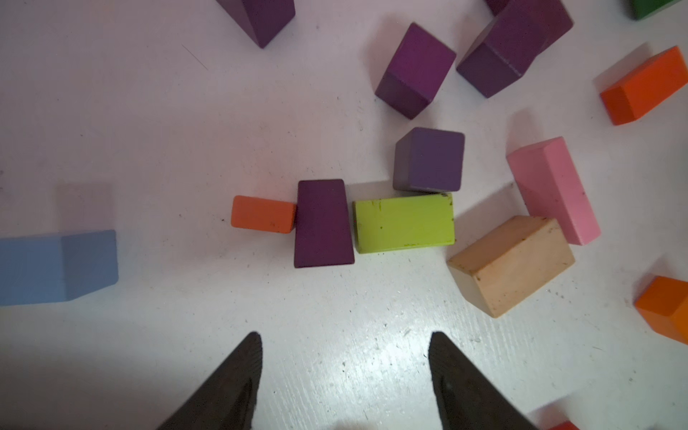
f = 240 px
Give an estimate of the distance between the point at x=345, y=411 and the point at x=541, y=219. (Unit: m)
0.167 meters

Say the depth of the point at x=237, y=234. (Unit: m)
0.149 meters

Next: depth of the point at x=345, y=411 minus depth of the point at x=454, y=158. (Unit: m)
0.029 meters

Estimate the camera's range to the point at x=516, y=292. (Unit: m)
0.137 meters

